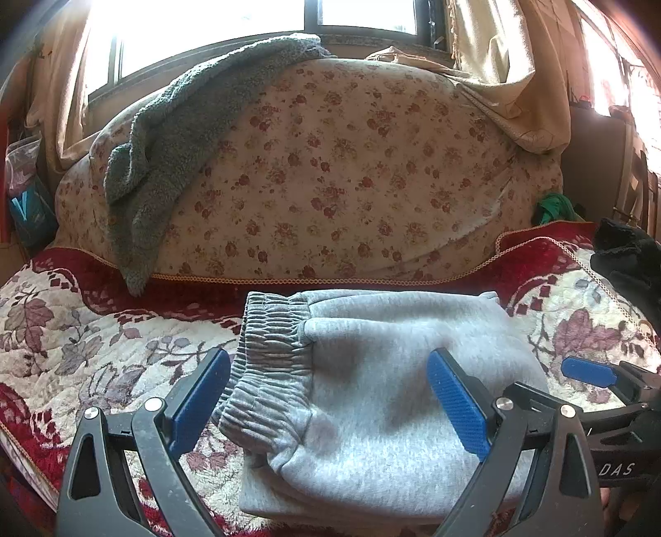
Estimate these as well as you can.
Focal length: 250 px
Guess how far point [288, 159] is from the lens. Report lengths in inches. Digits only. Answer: 18.7
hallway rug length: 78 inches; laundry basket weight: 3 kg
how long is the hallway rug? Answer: the hallway rug is 78 inches long.
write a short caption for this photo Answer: folded grey sweatpants on a floral cover
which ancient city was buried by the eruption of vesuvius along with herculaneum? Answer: pompeii
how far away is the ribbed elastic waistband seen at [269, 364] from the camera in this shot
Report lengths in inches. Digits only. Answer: 6.4
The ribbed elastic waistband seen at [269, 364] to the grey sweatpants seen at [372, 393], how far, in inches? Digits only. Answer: 2.8
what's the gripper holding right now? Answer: it doesn't seem to be holding anything, its jaws are open.
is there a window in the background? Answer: yes, there is
